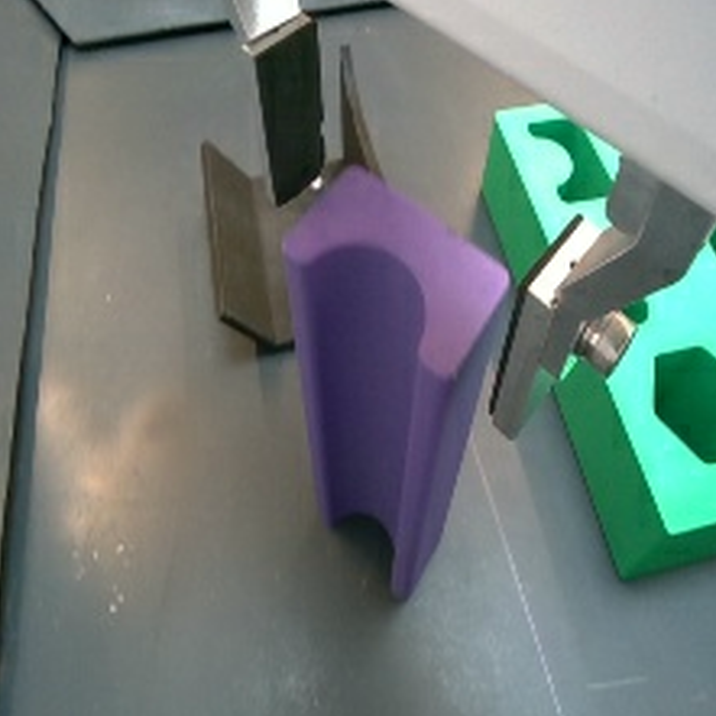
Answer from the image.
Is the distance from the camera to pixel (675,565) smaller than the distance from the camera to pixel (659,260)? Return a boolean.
false
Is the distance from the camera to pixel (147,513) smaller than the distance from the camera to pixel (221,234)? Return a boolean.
true
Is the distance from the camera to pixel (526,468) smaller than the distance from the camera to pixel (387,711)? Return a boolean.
false
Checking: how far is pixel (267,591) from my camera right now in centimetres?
25.0
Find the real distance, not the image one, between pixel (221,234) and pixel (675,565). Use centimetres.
28.7
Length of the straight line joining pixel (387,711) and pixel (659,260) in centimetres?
19.6
